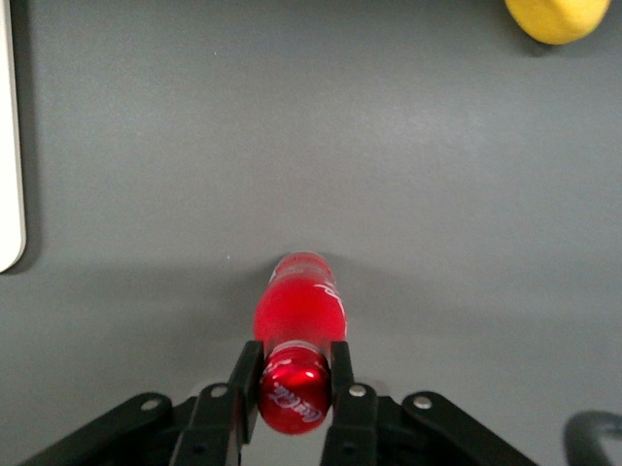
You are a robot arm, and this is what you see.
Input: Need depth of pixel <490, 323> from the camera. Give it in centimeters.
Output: 34.6 cm
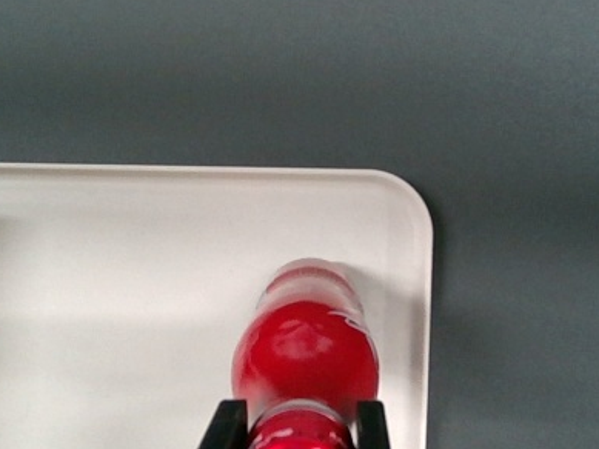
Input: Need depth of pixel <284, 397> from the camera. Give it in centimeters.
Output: 16.8 cm
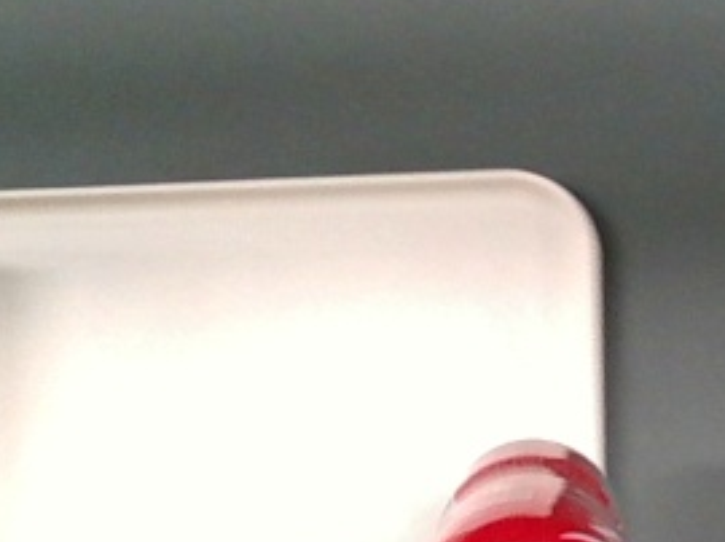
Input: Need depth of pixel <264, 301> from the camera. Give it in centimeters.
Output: 44.6 cm
